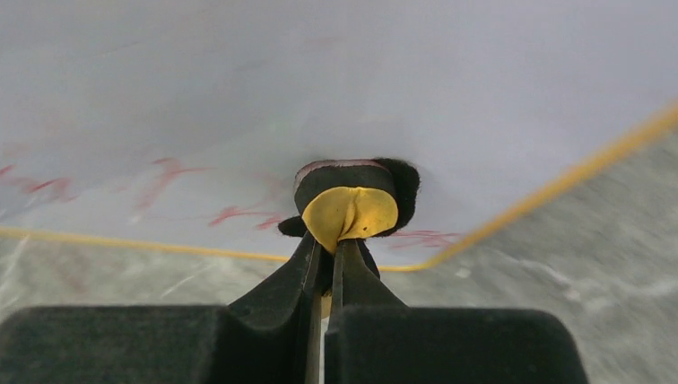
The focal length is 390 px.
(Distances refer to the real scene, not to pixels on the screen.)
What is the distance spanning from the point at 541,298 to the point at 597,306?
3.8 cm

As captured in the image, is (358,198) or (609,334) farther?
(609,334)

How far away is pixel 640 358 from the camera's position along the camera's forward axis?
0.837 feet

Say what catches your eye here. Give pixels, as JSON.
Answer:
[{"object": "red strokes", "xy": [166, 170]}]

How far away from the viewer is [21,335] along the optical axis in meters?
0.03

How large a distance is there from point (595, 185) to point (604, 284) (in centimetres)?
6.7

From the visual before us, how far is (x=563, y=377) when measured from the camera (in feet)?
0.10

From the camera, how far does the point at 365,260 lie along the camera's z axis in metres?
0.12

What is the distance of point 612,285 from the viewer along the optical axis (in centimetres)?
25.5

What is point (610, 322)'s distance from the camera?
0.26 meters

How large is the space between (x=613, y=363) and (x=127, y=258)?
0.35m

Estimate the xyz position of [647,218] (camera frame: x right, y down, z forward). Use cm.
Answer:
(20.4, 1.7, 25.0)

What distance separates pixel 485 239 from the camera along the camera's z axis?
0.858 feet

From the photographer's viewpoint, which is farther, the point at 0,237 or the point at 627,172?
the point at 0,237

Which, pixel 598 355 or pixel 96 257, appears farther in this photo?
pixel 96 257

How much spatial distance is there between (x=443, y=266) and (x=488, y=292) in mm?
35

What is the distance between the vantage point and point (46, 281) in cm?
29.6

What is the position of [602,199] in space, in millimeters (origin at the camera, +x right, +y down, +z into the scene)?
(175, 5, 253)
